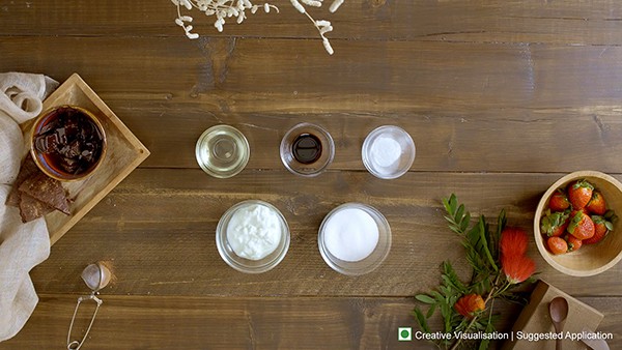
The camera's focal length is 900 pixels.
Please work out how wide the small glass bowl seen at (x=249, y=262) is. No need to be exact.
Close to 0.1 meters.

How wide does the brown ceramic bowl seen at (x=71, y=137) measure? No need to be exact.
I'd say 0.1 meters.

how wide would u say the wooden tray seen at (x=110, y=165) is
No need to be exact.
roughly 0.2 meters

